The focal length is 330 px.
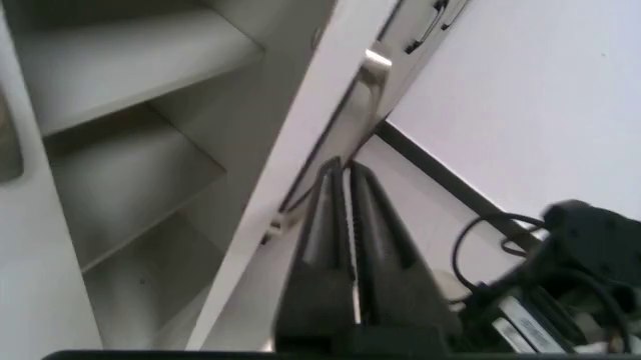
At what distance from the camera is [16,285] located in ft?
0.560

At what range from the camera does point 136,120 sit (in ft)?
1.709

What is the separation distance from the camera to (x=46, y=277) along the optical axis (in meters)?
0.189

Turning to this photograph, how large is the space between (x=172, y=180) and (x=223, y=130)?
133mm

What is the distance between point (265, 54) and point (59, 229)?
0.247 metres

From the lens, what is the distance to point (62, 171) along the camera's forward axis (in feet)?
1.568

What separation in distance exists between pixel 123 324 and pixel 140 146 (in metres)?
0.331

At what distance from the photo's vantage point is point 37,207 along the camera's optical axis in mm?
154

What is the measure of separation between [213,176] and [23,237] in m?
0.342

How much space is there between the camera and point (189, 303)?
660mm

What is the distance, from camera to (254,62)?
35.9 cm

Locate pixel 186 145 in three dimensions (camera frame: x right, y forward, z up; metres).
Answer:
(-0.201, 0.507, 0.061)

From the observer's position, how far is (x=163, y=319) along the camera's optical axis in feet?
2.052

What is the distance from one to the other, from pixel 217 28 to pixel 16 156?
296mm

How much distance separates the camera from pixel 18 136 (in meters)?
0.126

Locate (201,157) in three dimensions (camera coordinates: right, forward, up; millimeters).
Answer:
(-175, 499, 42)

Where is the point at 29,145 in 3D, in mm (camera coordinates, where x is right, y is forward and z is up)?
(-118, 134, 16)
